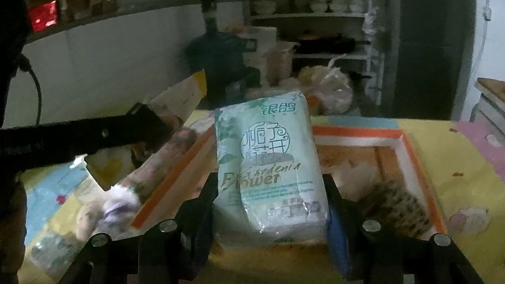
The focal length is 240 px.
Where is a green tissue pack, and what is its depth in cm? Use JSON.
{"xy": [270, 162], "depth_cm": 10.4}
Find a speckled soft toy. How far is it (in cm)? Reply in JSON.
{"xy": [392, 209], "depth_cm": 19.5}
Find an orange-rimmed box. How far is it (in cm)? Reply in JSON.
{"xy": [360, 133], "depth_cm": 33.4}
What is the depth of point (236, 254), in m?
0.198
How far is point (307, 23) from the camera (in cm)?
201.2
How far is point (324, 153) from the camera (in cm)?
33.6
